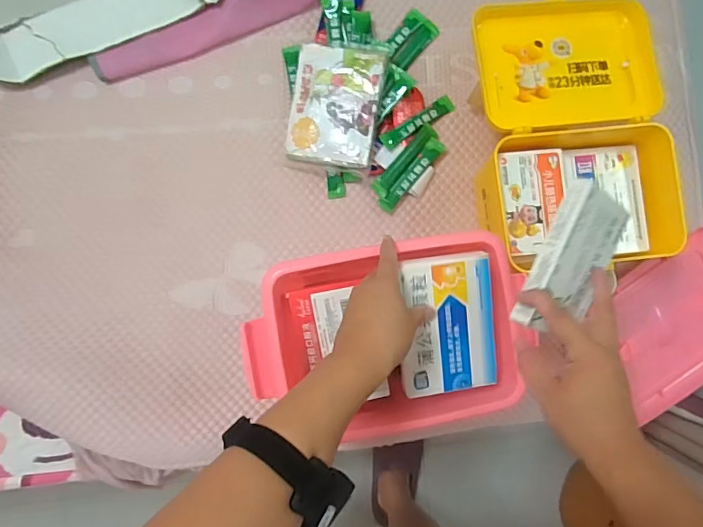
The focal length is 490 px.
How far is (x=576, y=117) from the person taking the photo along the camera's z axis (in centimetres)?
59.1

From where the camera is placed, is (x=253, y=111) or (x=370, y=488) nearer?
(x=253, y=111)

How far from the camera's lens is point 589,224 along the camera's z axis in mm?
399

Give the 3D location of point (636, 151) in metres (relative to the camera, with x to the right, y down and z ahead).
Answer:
(0.365, -0.142, 0.598)

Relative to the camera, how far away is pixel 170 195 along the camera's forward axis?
0.682 metres

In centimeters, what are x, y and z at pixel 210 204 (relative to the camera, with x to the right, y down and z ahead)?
(-18.3, -7.7, 67.8)

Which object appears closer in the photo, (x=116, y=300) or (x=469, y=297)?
(x=469, y=297)

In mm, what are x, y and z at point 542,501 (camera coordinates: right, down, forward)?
(442, 548, 1063)

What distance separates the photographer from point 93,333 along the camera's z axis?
660mm

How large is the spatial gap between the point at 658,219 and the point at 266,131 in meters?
0.523

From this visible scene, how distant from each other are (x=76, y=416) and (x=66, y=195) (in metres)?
0.285

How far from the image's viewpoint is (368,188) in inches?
26.68

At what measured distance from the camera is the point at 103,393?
0.627 meters

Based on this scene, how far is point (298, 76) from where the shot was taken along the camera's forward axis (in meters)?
0.667

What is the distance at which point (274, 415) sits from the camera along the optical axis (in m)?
0.348

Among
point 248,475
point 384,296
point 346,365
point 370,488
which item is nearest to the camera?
point 248,475

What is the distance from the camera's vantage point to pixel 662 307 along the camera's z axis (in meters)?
0.654

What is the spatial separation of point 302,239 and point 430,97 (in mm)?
264

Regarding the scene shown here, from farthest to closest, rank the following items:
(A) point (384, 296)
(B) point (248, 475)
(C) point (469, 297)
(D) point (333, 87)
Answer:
(D) point (333, 87), (C) point (469, 297), (A) point (384, 296), (B) point (248, 475)

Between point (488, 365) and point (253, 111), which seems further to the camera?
point (253, 111)

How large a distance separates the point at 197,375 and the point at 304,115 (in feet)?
1.199

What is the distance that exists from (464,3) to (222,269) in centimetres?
50.3

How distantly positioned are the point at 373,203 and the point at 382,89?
0.482 ft
